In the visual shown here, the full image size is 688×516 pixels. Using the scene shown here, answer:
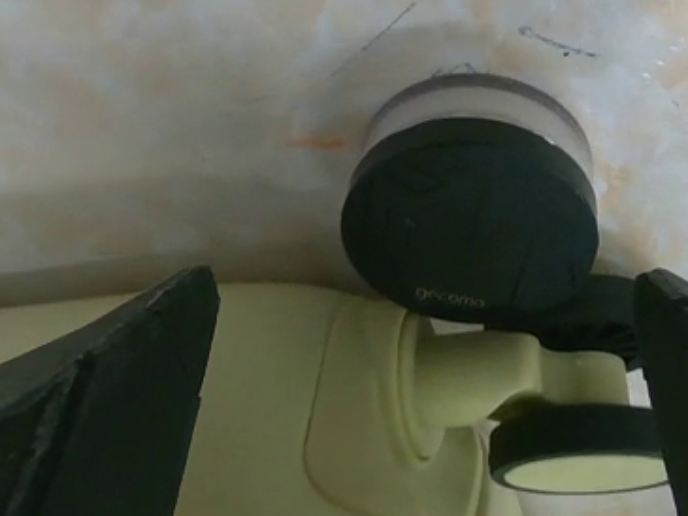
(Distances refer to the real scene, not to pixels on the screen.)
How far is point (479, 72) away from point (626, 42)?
35mm

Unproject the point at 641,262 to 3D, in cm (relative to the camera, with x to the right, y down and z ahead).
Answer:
(8.7, 0.2, 20.7)

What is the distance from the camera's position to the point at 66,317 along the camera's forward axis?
0.773 feet

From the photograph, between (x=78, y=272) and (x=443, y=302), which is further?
(x=78, y=272)

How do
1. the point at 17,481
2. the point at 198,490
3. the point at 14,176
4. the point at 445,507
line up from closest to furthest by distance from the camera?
the point at 17,481, the point at 198,490, the point at 445,507, the point at 14,176

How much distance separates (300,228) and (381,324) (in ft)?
0.141

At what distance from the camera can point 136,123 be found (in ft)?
0.677

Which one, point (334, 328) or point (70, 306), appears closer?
point (334, 328)

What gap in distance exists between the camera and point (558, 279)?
179 millimetres

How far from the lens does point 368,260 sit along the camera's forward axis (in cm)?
18.7

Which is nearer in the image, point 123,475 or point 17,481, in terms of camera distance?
point 17,481

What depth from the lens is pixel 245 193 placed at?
21.8cm

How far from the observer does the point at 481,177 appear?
6.35 inches

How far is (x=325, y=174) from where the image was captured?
0.206m

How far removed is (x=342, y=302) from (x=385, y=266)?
0.025 metres

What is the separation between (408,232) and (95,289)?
0.448ft

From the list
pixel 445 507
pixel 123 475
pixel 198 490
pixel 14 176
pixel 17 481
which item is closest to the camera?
pixel 17 481

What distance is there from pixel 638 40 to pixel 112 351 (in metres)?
0.126

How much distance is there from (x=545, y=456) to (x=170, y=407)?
9.9cm

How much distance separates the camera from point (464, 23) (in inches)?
6.42

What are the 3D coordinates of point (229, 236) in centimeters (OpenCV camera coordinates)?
(-3.5, -0.7, 23.3)

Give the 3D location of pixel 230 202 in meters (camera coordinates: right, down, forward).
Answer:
(-0.033, -0.017, 0.222)

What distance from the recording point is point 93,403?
10.2 cm
